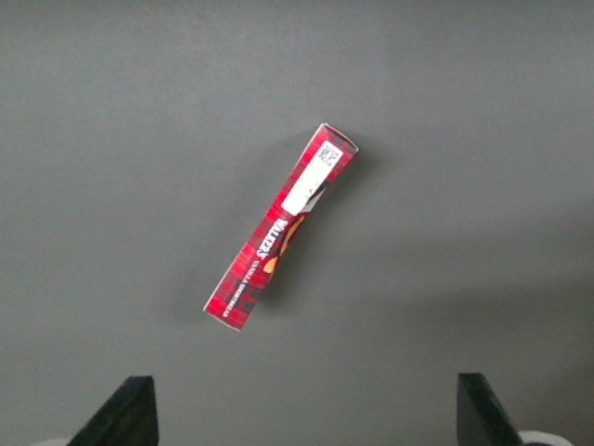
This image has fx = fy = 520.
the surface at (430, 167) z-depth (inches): 21
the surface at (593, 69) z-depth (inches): 20
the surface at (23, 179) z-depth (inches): 23
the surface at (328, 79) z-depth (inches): 21
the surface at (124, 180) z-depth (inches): 22
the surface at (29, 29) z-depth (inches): 22
